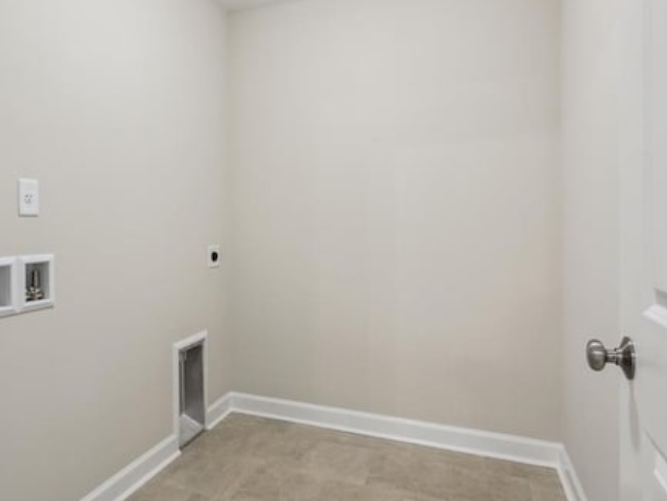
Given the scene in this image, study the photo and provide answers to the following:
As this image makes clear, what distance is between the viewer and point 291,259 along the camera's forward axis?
2716 mm

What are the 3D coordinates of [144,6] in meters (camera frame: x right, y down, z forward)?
(-0.90, -1.16, 1.97)

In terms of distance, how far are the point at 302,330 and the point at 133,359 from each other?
3.43 ft

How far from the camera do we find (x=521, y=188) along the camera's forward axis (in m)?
2.38

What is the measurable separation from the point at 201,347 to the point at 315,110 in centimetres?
154

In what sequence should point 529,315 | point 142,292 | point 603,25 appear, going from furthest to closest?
point 529,315 → point 142,292 → point 603,25

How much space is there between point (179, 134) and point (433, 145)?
1358mm

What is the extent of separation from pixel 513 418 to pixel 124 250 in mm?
2088

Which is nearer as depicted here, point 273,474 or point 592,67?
point 592,67

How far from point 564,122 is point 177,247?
198cm

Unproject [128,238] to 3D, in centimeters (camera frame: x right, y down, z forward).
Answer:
(-93, -5, 192)

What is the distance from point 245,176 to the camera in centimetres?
277

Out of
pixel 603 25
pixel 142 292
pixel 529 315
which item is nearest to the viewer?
pixel 603 25

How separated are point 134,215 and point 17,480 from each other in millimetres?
1089

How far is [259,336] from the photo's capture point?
2814 mm

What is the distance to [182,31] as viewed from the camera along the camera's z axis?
2270 mm

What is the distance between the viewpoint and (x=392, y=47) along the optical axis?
2.49 m

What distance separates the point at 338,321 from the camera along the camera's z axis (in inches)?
105

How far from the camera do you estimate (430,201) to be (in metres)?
2.48

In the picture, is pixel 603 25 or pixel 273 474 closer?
pixel 603 25

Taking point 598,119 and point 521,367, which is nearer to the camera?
point 598,119

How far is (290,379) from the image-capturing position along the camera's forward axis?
2776mm

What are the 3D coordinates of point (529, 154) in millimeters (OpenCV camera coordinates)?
(945, -479, 2357)
